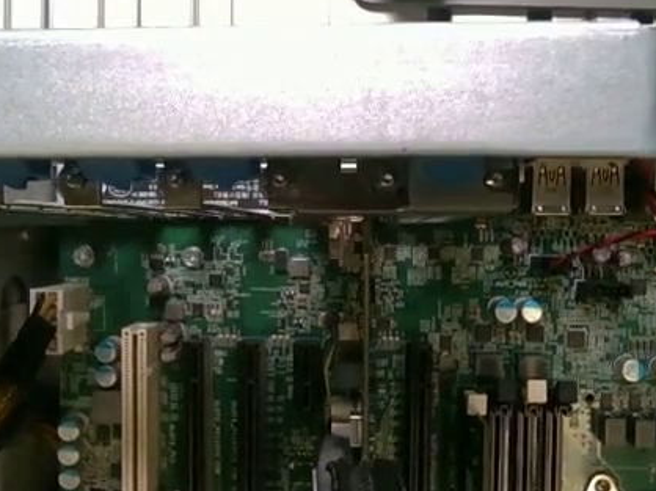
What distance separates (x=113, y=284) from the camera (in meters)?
0.23

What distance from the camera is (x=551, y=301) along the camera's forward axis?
0.743 feet

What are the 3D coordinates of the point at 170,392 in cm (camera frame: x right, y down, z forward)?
(-6.0, 5.6, 23.2)

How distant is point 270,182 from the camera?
0.12 metres

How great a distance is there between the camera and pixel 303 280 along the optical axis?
23.1 cm

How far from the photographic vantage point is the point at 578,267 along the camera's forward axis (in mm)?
225

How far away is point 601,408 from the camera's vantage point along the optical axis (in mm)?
226

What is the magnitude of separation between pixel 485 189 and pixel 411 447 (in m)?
0.13

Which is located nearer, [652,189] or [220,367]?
[652,189]

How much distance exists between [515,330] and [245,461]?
0.364 ft

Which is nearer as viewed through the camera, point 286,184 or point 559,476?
point 286,184

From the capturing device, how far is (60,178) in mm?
121

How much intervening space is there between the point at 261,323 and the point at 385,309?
1.83 inches

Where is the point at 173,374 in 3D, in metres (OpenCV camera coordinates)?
(-0.058, 0.049, 0.231)

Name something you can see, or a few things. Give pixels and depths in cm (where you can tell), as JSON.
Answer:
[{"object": "motherboard", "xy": [476, 338], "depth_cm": 22.7}, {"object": "gpu", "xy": [363, 408]}]

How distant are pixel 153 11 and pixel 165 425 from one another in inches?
6.40

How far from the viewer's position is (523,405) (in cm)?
21.5

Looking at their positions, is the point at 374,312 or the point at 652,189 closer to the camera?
the point at 652,189
